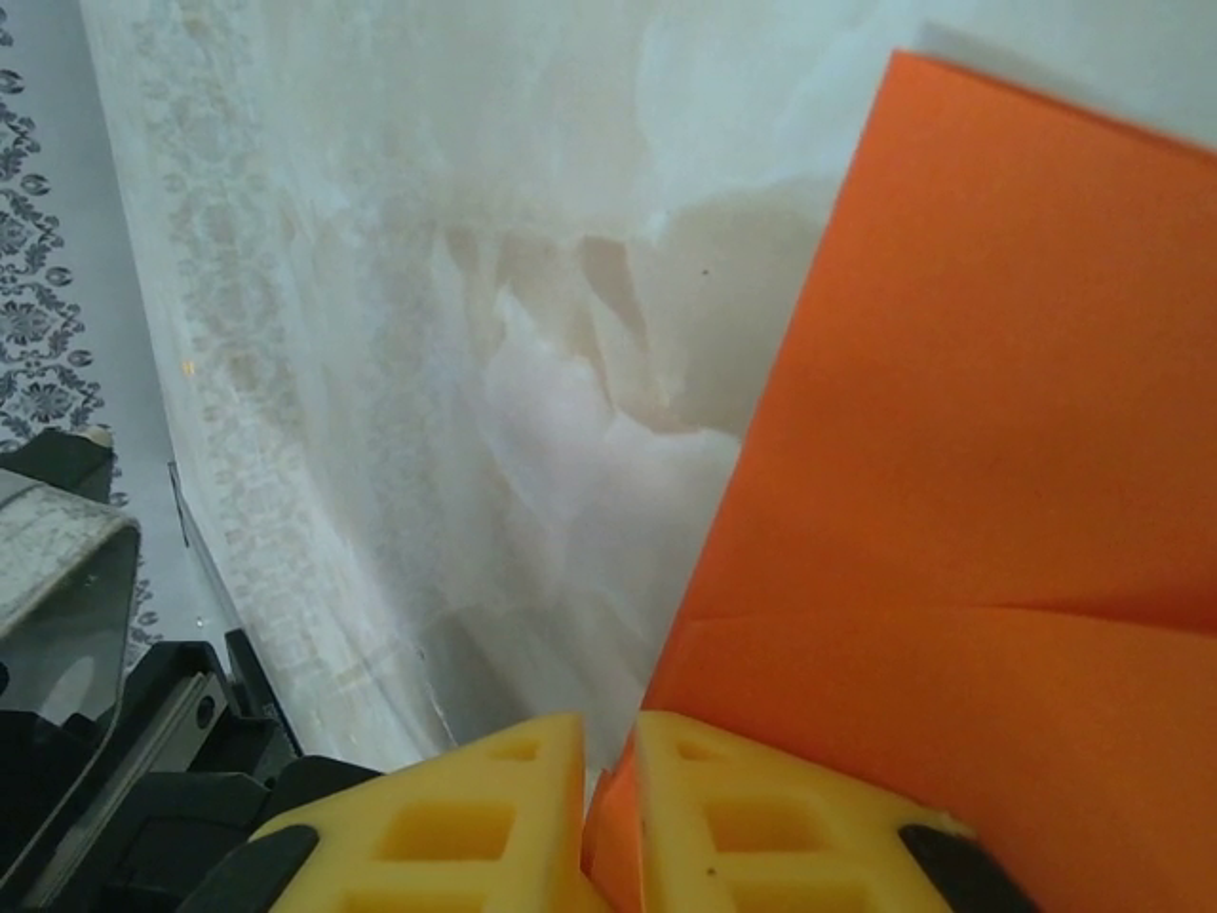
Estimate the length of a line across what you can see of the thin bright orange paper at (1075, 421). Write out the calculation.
True span ≈ 5.4 cm
Opposite edges: (928, 803), (1182, 145)
Span in the image = √((1182 - 928)² + (803 - 145)²) = 705 px
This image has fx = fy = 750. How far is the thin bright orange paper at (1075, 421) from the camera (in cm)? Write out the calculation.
Distance = focal length × true span / span in the image = 750 × 5.4 / 705 = 5.7 cm
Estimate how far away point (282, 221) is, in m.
0.189
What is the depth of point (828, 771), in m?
0.073
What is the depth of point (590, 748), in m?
0.118
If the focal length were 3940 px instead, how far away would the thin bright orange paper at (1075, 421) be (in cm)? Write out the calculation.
Distance = focal length × true span / span in the image = 3940 × 5.4 / 705 = 30.2 cm
